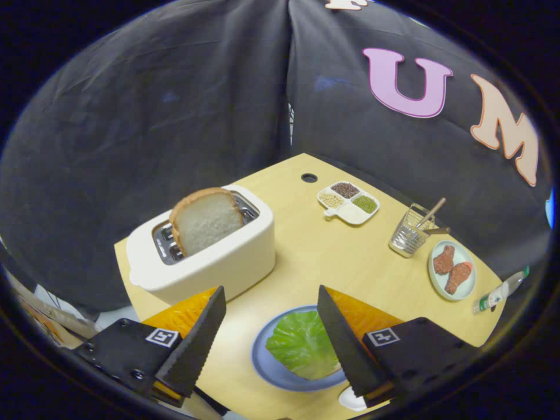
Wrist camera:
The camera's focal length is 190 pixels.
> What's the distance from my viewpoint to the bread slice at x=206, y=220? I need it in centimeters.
23.5
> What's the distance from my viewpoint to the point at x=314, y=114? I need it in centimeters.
67.8
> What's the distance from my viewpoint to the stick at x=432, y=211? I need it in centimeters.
35.7
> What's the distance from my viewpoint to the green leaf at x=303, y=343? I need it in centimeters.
23.1
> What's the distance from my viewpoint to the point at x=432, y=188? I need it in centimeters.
50.1
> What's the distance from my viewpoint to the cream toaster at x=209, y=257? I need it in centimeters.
20.8
